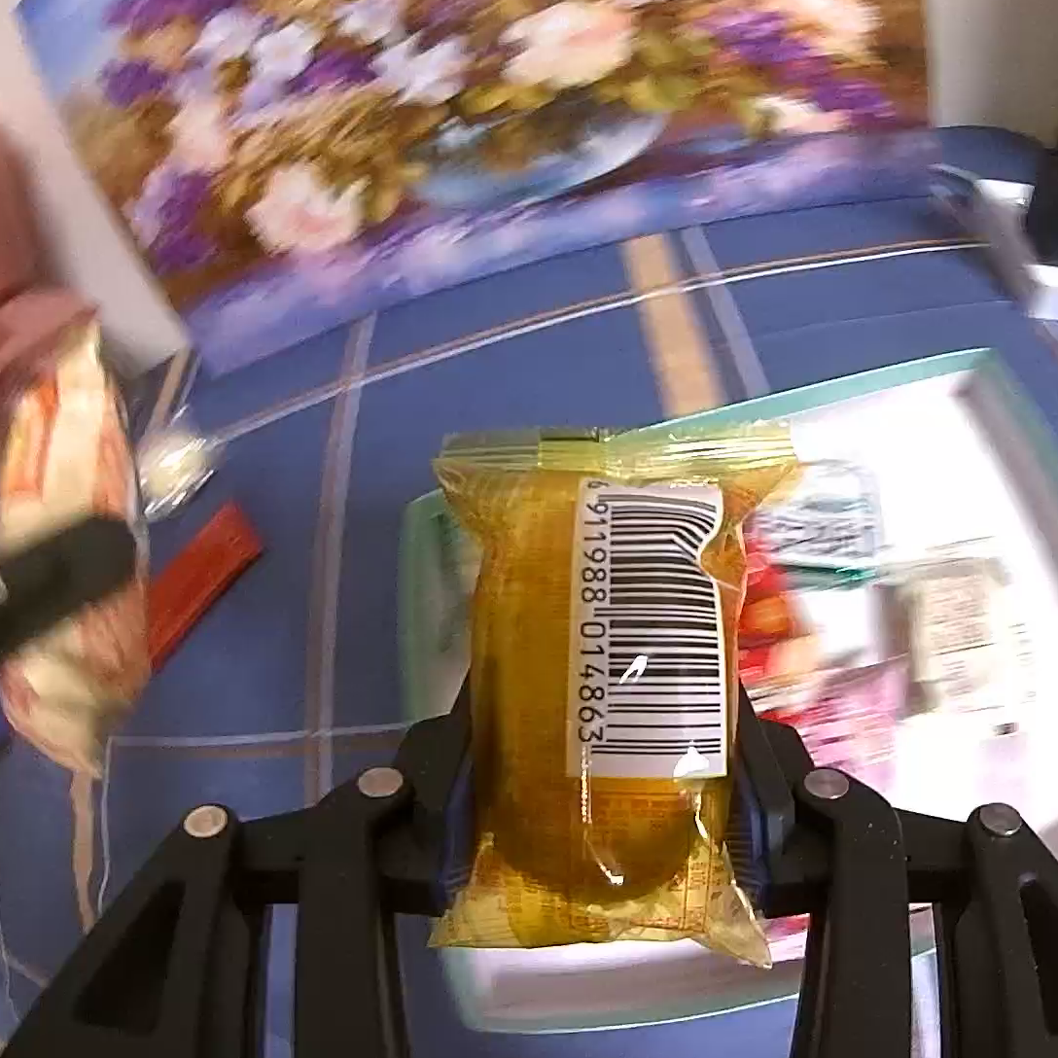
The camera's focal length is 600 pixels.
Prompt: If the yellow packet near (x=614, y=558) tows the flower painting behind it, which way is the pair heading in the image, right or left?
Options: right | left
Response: right

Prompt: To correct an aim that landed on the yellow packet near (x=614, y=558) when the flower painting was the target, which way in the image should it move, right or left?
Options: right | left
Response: left

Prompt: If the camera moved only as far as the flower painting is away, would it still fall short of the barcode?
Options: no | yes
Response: no

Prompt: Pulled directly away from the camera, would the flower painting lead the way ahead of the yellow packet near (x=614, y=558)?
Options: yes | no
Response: yes

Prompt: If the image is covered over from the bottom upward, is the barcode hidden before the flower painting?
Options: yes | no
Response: yes

